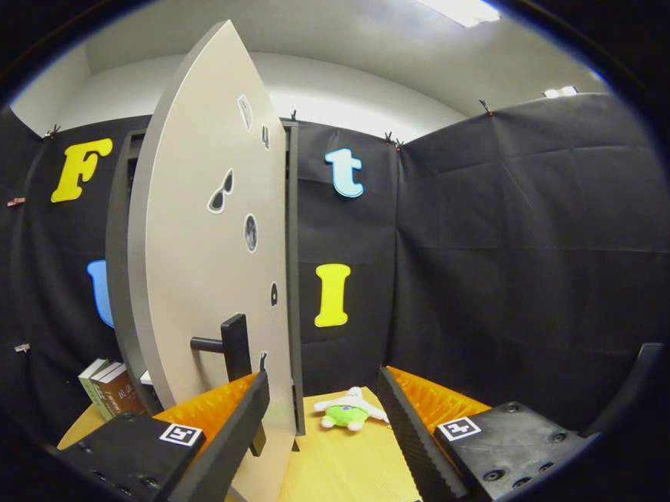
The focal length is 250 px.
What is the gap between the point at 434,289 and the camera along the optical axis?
1106 mm

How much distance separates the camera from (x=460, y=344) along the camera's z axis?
91.2 centimetres

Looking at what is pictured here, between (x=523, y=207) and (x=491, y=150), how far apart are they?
0.985 feet

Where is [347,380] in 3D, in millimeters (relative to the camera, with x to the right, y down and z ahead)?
(80, 811, 1200)

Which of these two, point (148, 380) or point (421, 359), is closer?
point (148, 380)

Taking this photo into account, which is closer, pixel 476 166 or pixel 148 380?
pixel 148 380

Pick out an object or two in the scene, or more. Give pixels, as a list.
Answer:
- grey cabinet door (206,249)
- wooden table (336,471)

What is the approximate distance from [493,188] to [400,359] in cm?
109.3

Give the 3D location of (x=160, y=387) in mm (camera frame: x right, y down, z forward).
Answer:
(-110, 97, 107)

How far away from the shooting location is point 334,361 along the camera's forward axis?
45.98 inches

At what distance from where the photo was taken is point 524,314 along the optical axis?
25.95 inches

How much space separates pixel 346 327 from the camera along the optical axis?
1200 mm

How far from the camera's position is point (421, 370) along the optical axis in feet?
3.595

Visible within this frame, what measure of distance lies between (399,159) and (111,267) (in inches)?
58.42

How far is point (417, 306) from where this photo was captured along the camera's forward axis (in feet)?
3.946

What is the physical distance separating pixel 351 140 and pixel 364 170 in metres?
0.206

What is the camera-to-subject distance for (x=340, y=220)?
120.3cm

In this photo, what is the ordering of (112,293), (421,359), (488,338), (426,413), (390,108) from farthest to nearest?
(390,108), (421,359), (488,338), (112,293), (426,413)
